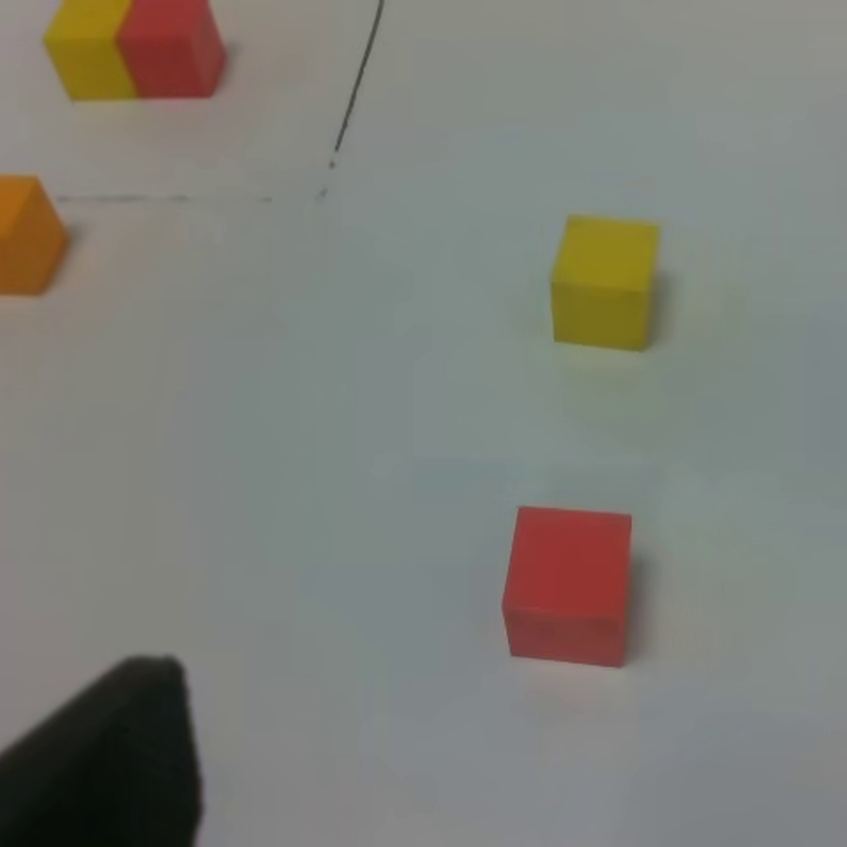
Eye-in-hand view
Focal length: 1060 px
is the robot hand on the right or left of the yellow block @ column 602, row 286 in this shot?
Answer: left
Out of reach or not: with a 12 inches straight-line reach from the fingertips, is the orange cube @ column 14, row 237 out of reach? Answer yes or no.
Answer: yes
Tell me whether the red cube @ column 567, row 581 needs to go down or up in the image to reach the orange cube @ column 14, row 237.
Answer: up
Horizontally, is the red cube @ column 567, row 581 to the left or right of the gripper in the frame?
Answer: right
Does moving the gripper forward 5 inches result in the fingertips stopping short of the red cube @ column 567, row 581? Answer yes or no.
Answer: yes
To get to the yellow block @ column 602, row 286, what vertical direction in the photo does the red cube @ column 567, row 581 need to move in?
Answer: up
